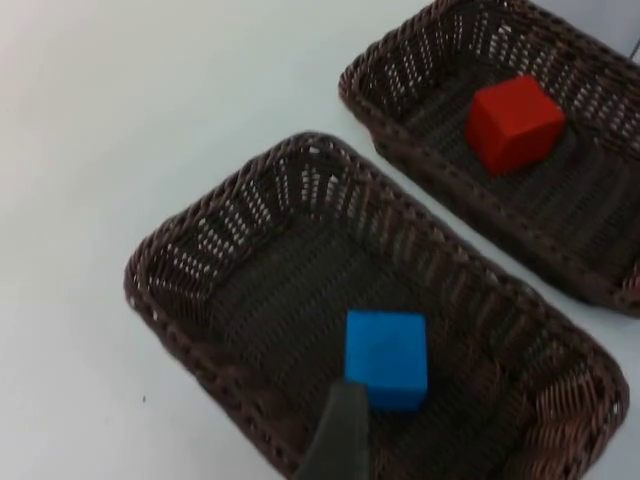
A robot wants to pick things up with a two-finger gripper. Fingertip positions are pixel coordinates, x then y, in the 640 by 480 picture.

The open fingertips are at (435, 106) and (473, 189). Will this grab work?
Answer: No

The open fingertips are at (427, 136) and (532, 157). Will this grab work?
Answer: No

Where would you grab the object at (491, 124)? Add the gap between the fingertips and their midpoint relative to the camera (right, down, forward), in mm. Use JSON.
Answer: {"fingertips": [[457, 118], [561, 142]], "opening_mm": 82, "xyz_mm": [151, -101, 488]}

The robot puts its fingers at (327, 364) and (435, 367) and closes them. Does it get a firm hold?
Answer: Yes

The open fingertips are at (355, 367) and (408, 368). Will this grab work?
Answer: No

